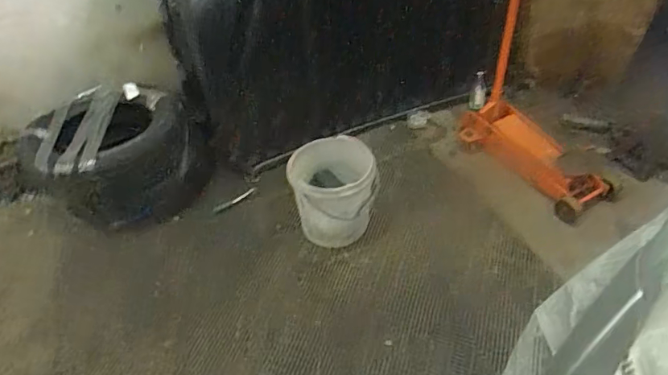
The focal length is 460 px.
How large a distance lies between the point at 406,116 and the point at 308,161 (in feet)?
2.340

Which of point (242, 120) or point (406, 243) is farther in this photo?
point (242, 120)

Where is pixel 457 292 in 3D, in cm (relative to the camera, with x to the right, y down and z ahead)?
(43.7, 37.2, 163.0)

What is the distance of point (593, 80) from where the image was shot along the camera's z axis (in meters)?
2.060

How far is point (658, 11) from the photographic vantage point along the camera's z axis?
71.66 inches

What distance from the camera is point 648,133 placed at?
6.456ft

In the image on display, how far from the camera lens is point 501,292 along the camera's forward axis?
159.7cm

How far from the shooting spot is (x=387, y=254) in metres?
1.722

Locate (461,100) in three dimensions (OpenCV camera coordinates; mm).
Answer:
(628, -426, 2266)

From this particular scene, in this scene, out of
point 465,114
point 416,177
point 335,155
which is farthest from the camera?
point 465,114

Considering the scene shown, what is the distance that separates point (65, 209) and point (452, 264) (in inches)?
61.12

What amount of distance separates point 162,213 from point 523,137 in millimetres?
1579

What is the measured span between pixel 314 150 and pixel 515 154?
3.044ft

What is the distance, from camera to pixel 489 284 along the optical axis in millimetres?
1616

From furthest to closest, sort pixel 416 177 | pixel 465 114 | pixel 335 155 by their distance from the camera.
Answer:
pixel 465 114 > pixel 416 177 > pixel 335 155

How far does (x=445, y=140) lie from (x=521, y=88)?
45.9cm

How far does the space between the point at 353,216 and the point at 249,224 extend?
474mm

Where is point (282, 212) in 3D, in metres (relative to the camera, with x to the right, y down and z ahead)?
(-0.205, 0.097, 1.816)

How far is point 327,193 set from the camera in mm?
1534

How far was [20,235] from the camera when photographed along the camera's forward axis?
1781 mm

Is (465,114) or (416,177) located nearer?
(416,177)

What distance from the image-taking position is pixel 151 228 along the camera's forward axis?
1.852 m
